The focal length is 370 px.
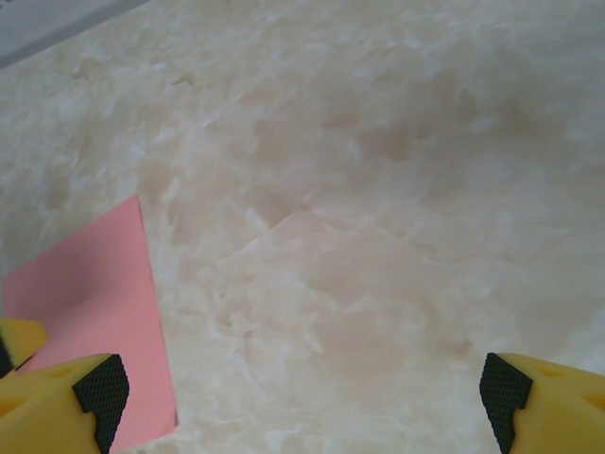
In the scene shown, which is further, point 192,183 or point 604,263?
point 192,183

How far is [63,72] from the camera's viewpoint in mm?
427

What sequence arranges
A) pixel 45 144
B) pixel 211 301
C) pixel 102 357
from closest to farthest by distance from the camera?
pixel 102 357 < pixel 211 301 < pixel 45 144

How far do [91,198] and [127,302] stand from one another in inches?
4.67

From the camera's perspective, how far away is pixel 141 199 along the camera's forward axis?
0.327 m

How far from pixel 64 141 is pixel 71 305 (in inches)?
7.11

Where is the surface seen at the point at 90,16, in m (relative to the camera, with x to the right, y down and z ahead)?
(-0.248, -0.250, 0.429)

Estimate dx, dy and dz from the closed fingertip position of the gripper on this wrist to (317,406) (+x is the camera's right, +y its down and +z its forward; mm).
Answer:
(8, 71, 131)

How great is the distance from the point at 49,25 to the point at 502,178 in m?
0.538

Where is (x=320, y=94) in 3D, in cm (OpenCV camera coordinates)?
(1.3, -10.1, 27.4)

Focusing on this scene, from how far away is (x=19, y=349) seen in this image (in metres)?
0.243

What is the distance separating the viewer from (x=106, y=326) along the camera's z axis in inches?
12.21

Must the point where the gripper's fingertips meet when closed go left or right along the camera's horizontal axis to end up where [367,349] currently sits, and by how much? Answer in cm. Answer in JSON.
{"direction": "right", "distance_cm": 3.8}

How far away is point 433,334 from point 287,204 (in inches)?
4.99

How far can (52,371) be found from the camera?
0.081m

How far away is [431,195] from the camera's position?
225 mm

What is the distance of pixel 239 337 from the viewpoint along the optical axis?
256 mm

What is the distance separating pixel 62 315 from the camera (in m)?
0.335

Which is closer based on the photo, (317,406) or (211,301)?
(317,406)

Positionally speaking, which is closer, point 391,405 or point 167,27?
point 391,405

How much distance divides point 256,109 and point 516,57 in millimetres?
181

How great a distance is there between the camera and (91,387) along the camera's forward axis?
0.080m

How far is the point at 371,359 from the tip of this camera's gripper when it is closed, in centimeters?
13.6

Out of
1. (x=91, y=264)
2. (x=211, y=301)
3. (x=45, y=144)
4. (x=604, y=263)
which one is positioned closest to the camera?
(x=604, y=263)

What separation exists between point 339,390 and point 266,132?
189 millimetres

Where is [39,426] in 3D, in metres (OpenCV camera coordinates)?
(-0.047, 0.034, 0.065)

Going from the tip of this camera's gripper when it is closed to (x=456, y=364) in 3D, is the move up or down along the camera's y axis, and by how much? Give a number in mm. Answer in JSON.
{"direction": "down", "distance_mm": 37}
